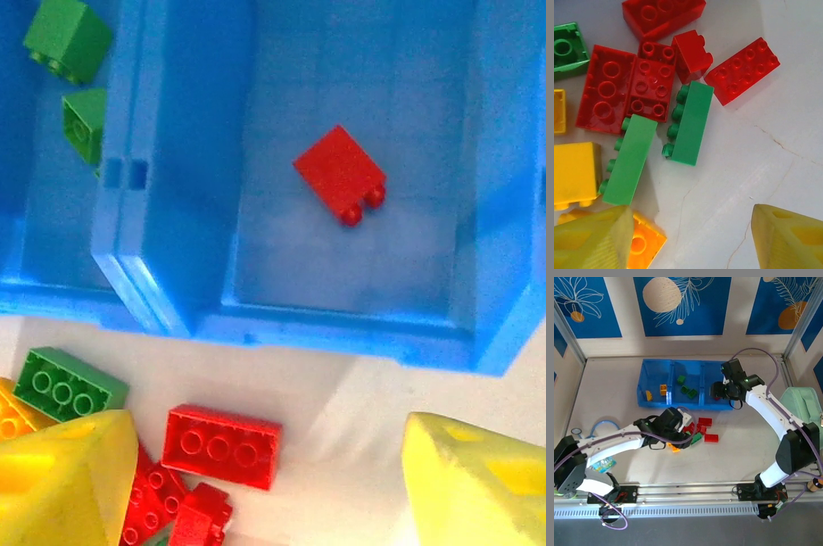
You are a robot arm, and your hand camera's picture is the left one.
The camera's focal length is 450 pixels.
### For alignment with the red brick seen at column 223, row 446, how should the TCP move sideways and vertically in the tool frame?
Left 25 mm, down 125 mm.

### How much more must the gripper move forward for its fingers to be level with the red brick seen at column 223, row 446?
109 mm.

